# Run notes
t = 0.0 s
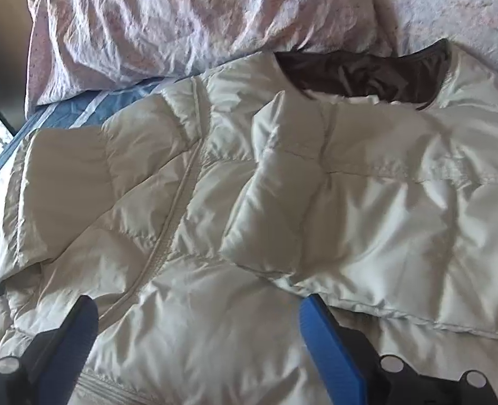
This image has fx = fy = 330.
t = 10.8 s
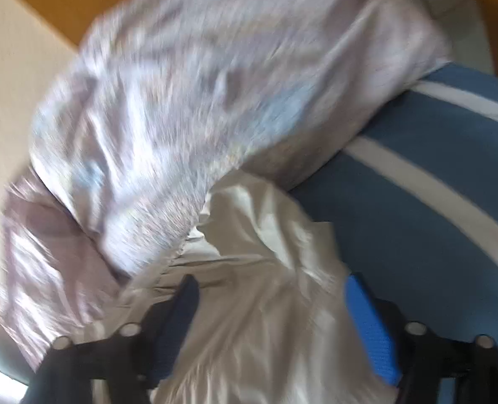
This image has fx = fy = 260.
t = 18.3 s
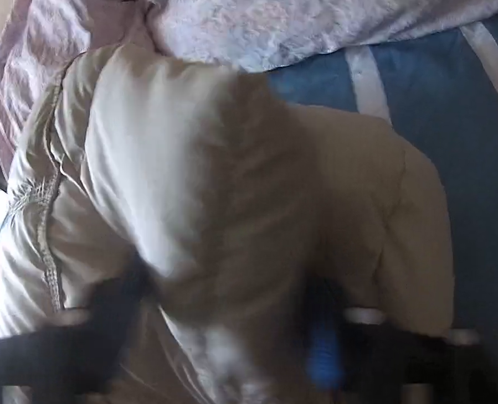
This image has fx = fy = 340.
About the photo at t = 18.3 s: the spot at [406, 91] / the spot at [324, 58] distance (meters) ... 0.11
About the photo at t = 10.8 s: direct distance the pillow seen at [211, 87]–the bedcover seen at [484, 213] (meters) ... 0.25
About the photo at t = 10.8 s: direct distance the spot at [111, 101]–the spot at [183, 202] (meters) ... 0.14
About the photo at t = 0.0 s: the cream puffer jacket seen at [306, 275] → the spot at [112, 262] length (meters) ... 0.14
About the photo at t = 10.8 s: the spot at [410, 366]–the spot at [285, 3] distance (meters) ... 0.30
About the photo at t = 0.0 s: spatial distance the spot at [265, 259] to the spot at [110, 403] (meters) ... 0.12
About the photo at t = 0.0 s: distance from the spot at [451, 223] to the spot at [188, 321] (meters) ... 0.16
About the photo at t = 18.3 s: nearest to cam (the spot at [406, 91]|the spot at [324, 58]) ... spot at [406, 91]
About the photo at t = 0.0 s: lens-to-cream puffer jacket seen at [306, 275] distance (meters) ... 0.18
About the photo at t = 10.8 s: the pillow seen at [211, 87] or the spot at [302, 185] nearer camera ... pillow seen at [211, 87]
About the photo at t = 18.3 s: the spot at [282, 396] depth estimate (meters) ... 0.11
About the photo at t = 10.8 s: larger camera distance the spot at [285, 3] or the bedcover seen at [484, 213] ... spot at [285, 3]
